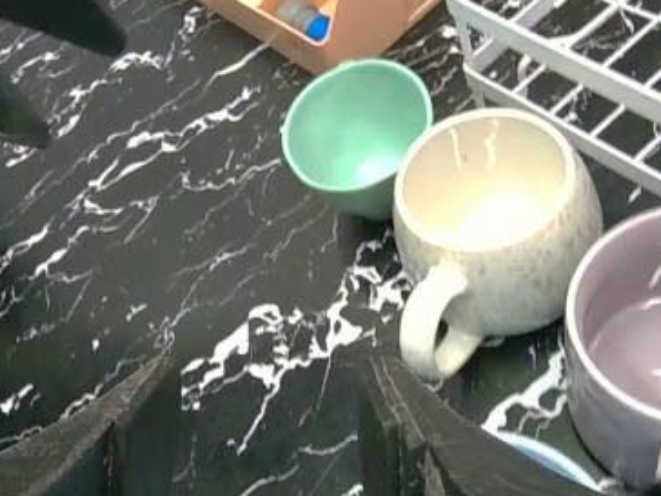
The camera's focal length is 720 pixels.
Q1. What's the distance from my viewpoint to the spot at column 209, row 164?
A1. Depth: 51.8 cm.

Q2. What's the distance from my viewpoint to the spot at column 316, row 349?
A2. Depth: 40.2 cm.

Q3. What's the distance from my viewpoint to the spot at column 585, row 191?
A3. Depth: 30.9 cm.

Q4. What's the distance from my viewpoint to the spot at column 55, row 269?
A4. Depth: 52.0 cm.

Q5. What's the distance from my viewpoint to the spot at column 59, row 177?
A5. Depth: 57.8 cm.

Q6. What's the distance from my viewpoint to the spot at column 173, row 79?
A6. Depth: 59.0 cm.

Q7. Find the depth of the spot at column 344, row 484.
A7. Its depth is about 35.4 cm.

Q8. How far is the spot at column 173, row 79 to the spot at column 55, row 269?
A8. Roughly 18.5 cm in a straight line.

